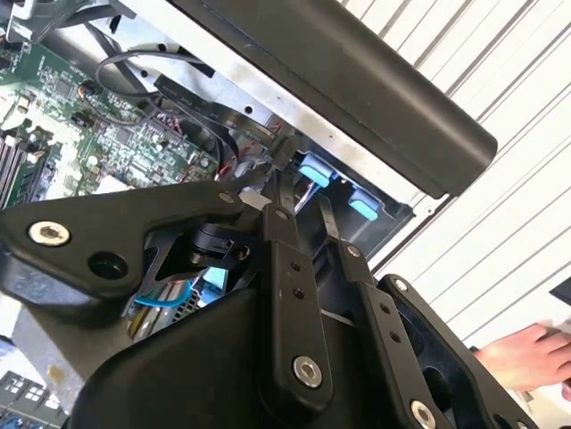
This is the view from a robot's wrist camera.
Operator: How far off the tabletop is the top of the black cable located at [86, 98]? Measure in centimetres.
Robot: 1.8 cm
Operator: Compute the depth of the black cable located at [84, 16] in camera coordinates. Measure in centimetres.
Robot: 18.4 cm
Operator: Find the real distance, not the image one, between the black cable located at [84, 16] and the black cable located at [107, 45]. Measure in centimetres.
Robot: 11.6 cm
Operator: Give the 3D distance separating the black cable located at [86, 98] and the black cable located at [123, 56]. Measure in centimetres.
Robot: 11.9 cm
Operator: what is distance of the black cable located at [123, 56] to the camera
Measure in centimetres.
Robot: 20.6 cm
